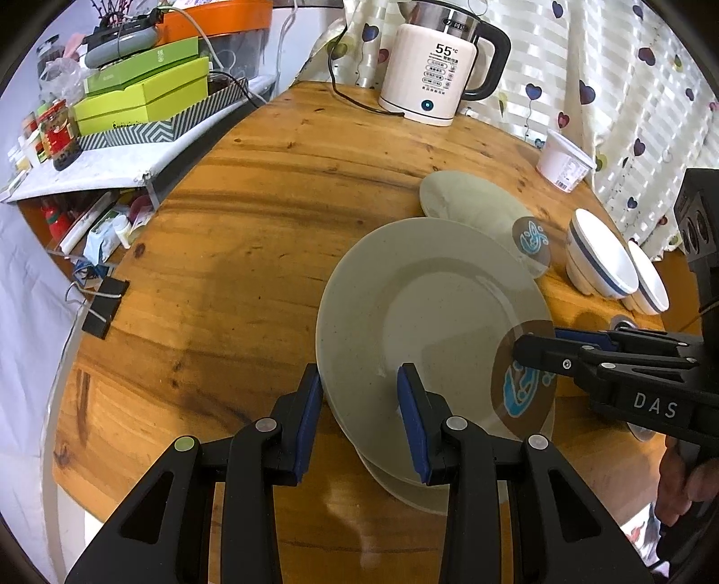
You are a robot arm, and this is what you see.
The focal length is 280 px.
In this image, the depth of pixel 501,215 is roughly 25.6 cm.
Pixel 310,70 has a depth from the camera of 44.2 cm.
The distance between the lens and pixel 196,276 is 17.2 cm.
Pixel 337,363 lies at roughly 11.4 cm from the camera.
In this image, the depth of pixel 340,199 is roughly 23.5 cm.
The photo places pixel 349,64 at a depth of 45.8 cm.
